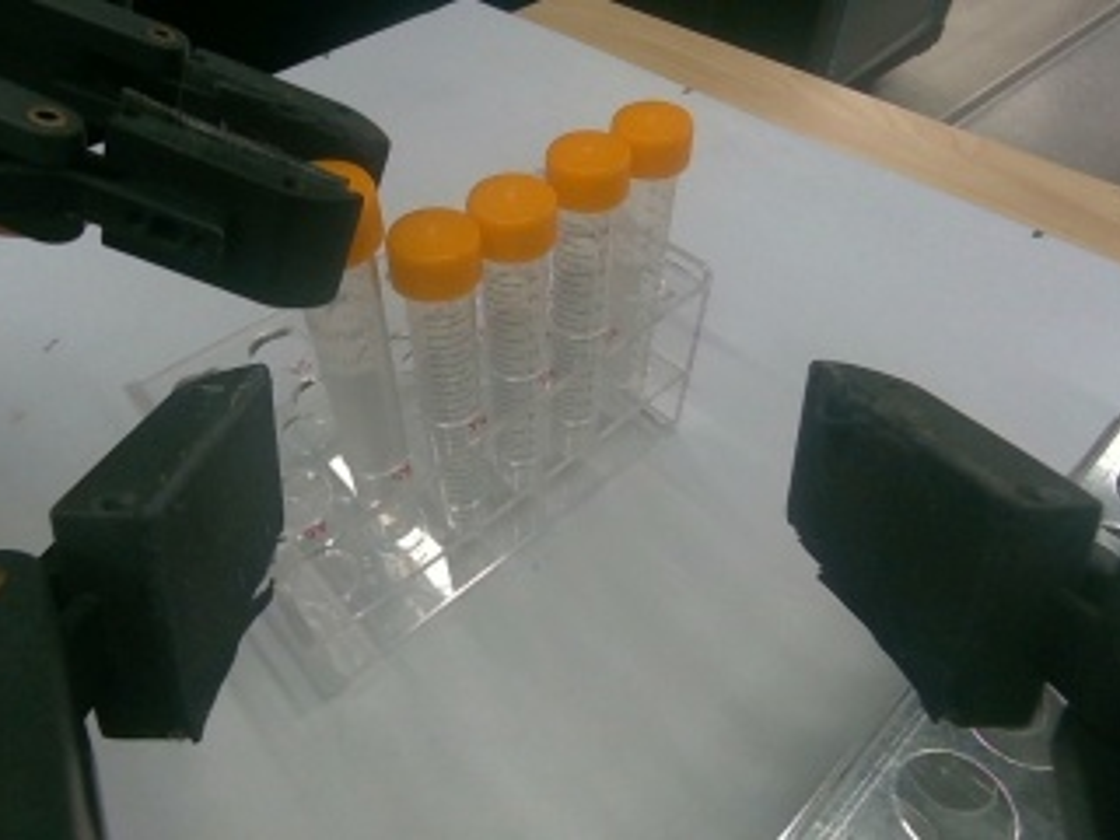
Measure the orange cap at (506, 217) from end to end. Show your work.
True span ≈ 1.8 cm
Edges: (474, 217), (554, 217)
Span in pixels = 554 − 474 = 80 px
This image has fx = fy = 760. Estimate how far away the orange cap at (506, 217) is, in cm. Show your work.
Depth = focal length × true span ÷ span in pixels = 760 × 1.8 ÷ 80 = 17.1 cm
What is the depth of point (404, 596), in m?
0.24
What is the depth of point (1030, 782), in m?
0.13
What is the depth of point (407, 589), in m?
0.24
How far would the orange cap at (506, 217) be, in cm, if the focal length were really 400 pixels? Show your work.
Depth = focal length × true span ÷ span in pixels = 400 × 1.8 ÷ 80 = 9.0 cm
